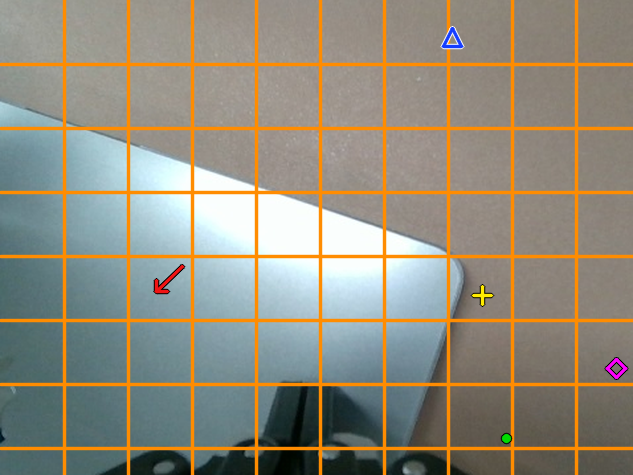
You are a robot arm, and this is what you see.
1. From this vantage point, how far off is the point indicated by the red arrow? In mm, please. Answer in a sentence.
That's 183 millimetres.
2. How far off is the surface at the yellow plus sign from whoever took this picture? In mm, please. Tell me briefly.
Depth: 164 millimetres.
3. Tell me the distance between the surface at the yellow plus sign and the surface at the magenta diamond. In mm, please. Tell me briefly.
Roughly 45 millimetres.
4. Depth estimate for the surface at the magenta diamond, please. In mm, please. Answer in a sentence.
It's 153 millimetres away.
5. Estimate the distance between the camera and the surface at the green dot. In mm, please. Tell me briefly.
Close to 159 millimetres.
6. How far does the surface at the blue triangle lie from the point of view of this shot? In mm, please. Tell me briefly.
173 millimetres or so.
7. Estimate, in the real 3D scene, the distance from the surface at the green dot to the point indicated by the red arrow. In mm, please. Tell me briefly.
About 126 millimetres, straight-line.
